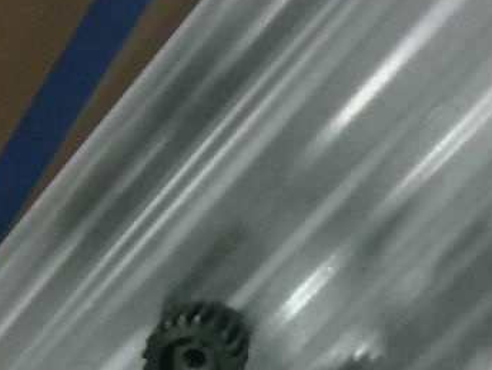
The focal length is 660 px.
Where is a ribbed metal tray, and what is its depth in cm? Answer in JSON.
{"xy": [445, 136], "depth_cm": 14.1}
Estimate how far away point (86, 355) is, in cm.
15.7
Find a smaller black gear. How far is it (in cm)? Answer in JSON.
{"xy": [196, 355], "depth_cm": 14.9}
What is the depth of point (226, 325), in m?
0.148
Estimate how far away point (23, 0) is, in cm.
14.0
